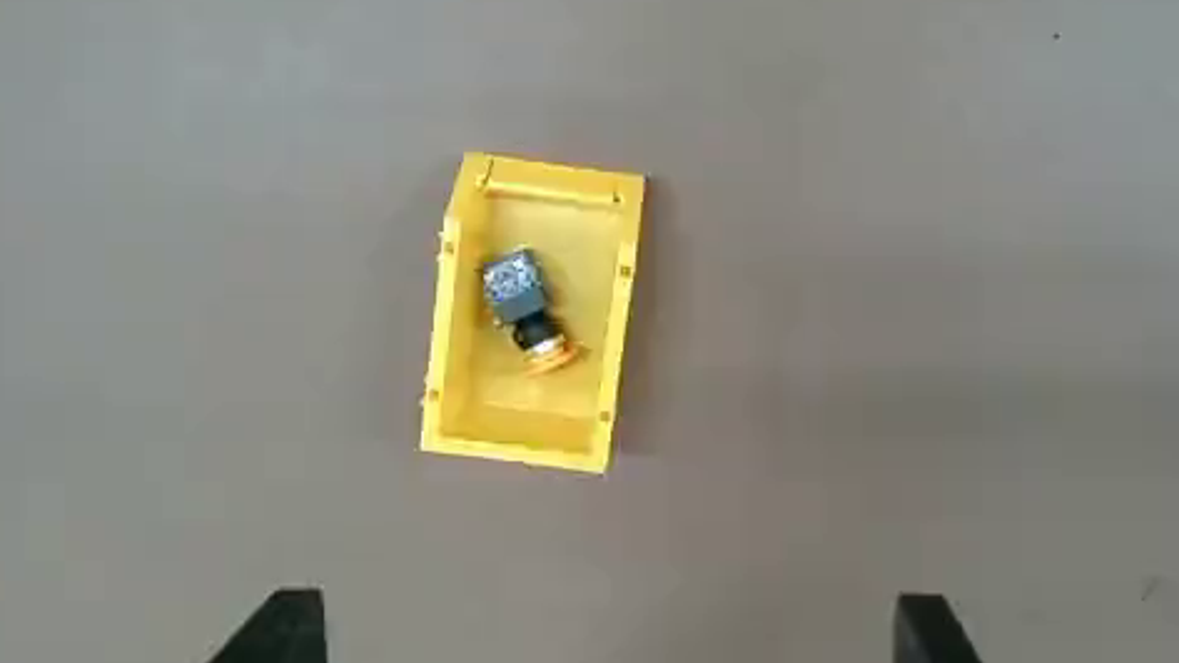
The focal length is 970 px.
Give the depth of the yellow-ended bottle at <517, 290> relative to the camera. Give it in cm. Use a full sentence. The yellow-ended bottle at <517, 290> appears at a camera distance of 61.3 centimetres.
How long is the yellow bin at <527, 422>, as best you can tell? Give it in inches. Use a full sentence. The real-world length of the yellow bin at <527, 422> comes to approximately 7.2 inches.
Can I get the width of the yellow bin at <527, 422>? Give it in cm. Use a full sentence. The estimated width of the yellow bin at <527, 422> is 11.6 centimetres.
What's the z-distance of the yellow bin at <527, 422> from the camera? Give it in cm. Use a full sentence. The range from the camera to the yellow bin at <527, 422> is 63.3 centimetres.
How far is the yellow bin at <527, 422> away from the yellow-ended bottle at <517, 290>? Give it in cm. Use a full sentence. In the real scene, the yellow bin at <527, 422> and the yellow-ended bottle at <517, 290> are separated by 8.9 centimetres, point to point.
